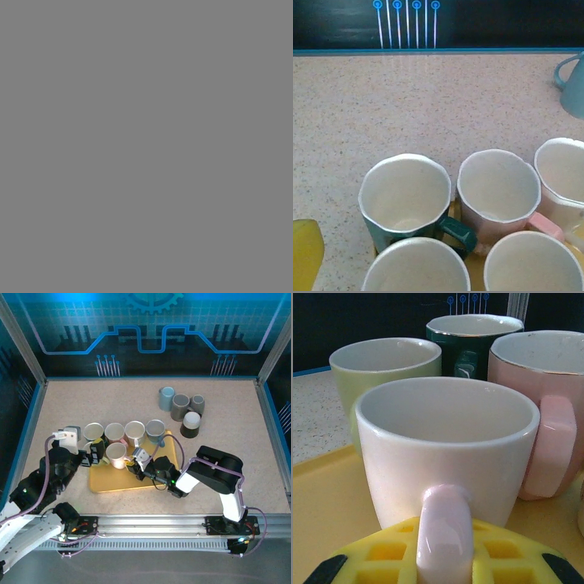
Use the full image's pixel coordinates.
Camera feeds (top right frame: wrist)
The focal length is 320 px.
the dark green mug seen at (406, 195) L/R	Left.
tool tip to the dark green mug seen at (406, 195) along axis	195 mm.
